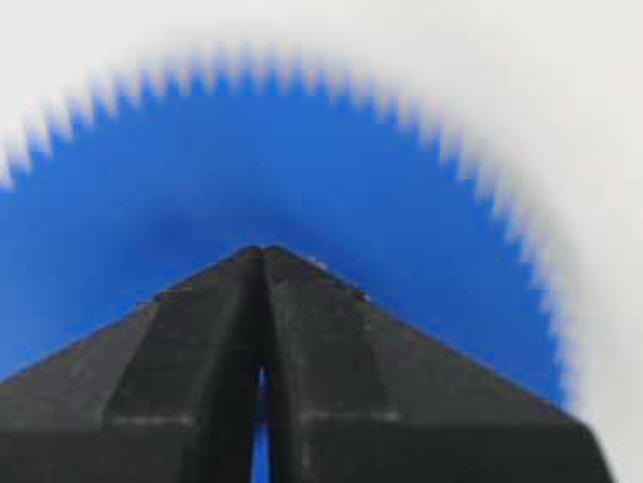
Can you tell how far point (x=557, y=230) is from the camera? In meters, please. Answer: Close to 0.20 meters.
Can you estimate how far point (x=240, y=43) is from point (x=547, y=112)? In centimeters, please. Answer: The distance is about 6 centimeters.
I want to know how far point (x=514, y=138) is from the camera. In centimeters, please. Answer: Estimated at 20 centimeters.
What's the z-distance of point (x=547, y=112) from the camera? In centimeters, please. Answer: It's 20 centimeters away.
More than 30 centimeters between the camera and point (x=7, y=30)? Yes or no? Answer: no
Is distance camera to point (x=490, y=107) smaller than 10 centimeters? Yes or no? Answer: no
